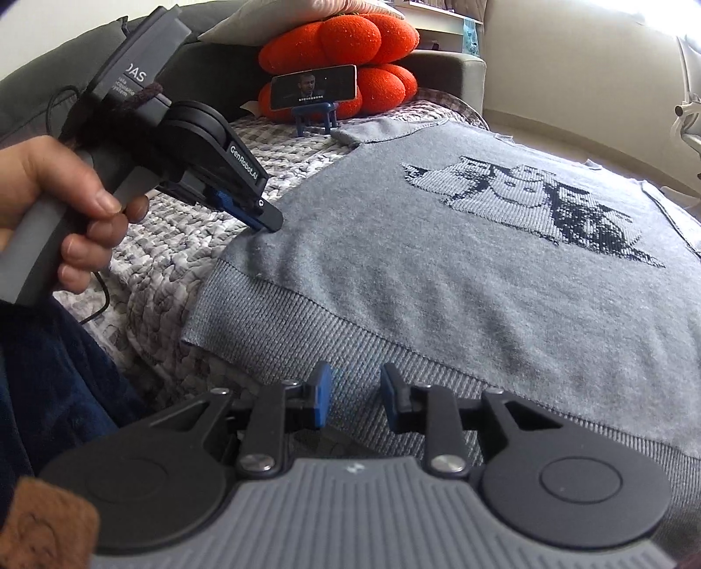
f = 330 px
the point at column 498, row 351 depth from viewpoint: 17.3 centimeters
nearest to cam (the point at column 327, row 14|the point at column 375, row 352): The point at column 375, row 352
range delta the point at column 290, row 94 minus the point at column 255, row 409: 43.8 centimeters
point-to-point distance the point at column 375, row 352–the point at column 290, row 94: 53.6 centimeters
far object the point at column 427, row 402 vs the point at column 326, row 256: The point at column 326, row 256
